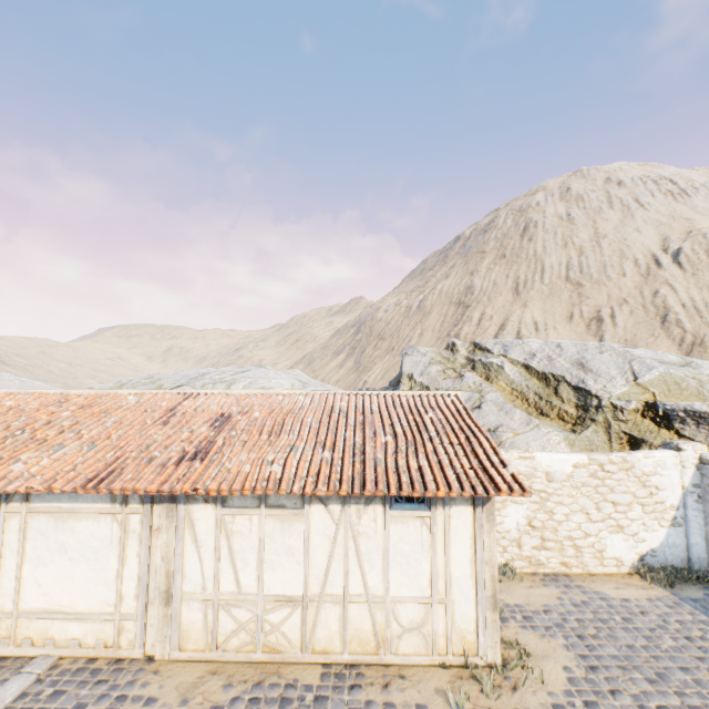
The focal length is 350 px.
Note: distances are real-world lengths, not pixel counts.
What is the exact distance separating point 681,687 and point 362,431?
6.39 meters

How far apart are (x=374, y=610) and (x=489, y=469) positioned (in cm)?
314

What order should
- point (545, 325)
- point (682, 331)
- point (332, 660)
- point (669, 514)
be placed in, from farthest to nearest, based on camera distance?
point (545, 325) → point (682, 331) → point (669, 514) → point (332, 660)

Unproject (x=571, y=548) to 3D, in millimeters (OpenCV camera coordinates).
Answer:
(5556, 4987, 9094)

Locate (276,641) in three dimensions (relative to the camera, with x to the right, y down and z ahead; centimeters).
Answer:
(-134, 493, 607)

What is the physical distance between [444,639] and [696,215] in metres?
64.8

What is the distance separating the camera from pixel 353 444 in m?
6.81

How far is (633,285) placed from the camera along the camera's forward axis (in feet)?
123

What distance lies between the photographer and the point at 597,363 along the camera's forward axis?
45.6 ft

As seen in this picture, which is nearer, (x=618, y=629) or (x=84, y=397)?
(x=618, y=629)

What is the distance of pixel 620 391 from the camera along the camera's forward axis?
12086mm

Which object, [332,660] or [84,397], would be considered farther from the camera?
[84,397]

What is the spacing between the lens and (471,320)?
43.2 metres

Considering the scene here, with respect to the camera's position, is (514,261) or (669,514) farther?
(514,261)

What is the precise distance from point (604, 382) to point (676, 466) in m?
4.08

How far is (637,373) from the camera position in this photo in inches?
500

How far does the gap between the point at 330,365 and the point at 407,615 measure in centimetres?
5128

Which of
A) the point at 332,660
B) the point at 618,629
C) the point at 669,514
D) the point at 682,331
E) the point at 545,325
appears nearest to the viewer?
the point at 332,660

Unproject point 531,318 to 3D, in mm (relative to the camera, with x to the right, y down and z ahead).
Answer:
(19314, -3936, 38750)

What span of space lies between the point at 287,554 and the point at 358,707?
230 centimetres

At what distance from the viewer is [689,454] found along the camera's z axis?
9.18m

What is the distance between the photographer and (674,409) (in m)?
10.6

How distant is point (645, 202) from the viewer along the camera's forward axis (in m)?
52.9
